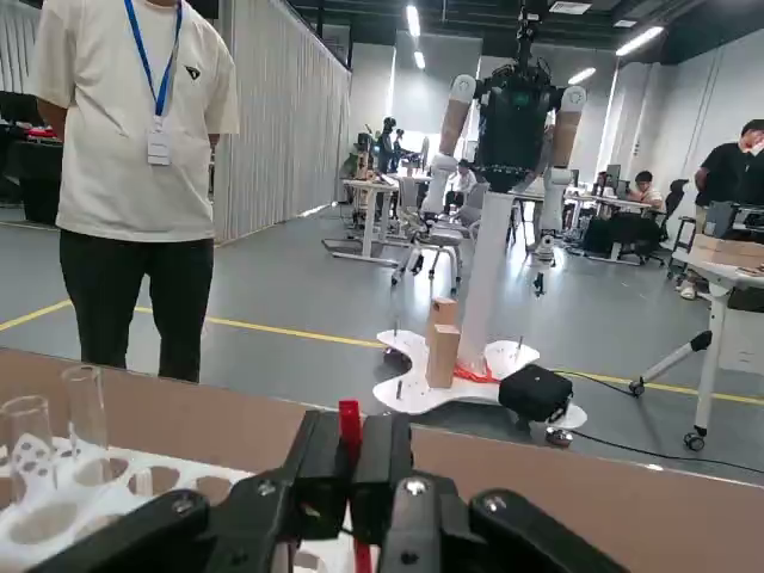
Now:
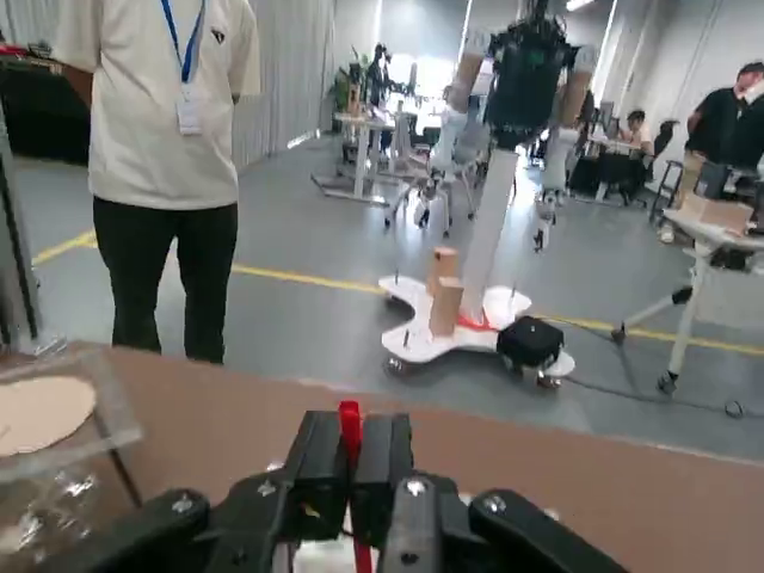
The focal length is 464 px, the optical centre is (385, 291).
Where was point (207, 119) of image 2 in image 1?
[178, 151]
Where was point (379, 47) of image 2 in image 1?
[387, 119]
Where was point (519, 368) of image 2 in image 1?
[526, 423]
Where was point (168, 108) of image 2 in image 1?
[138, 138]
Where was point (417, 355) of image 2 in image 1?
[411, 406]
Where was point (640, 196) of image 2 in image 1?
[656, 254]
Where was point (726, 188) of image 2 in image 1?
[735, 225]
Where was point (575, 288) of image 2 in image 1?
[590, 342]
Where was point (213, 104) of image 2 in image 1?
[185, 137]
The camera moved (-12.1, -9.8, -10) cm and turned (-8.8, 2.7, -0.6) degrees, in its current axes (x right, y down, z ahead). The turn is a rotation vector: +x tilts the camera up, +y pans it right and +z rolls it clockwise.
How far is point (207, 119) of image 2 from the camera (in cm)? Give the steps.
Same point in image 1: (178, 151)
Lens distortion: small
With the camera's turn undone = (178, 151) rotated by (8.8, -2.7, 0.6) degrees = (139, 62)
Shift in x = 139 − 207 = -68 px
Pixels from centre = 139 − 385 = -246 px
Depth = (focal length × move right − pixels from centre × move ahead) ÷ shift = (464 × (-12.1) − (-246) × (-10)) ÷ (-68) = (-5614.4 − 2460) ÷ (-68) = -8074.4 ÷ (-68) = 118.7 cm
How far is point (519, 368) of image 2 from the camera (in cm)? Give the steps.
Same point in image 1: (526, 423)
Lens distortion: small
With the camera's turn undone = (526, 423) rotated by (8.8, -2.7, 0.6) degrees = (498, 349)
Shift in x = 498 − 519 = -21 px
Pixels from centre = 498 − 385 = 113 px
Depth = (focal length × move right − pixels from centre × move ahead) ÷ shift = (464 × (-12.1) − 113 × (-10)) ÷ (-21) = (-5614.4 − (-1130)) ÷ (-21) = -4484.4 ÷ (-21) = 213.5 cm
